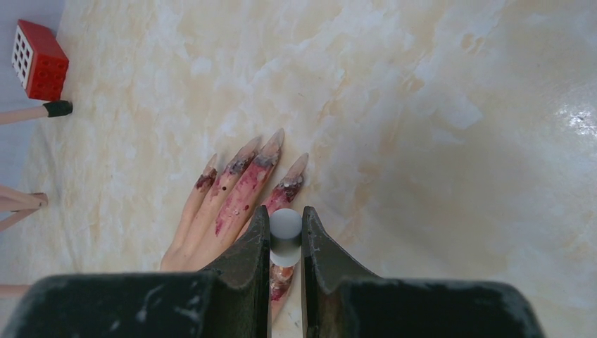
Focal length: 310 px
Seen from the camera, of point (551, 171) and point (305, 35) the further one is point (305, 35).
In this image, the depth of point (187, 94) is roughly 247 mm.
The depth of point (104, 205) minus the depth of point (160, 252) comes out to 63 mm.
The scene depth at point (248, 117) is 208 mm.
The range from the camera to point (519, 158) is 122 mm.
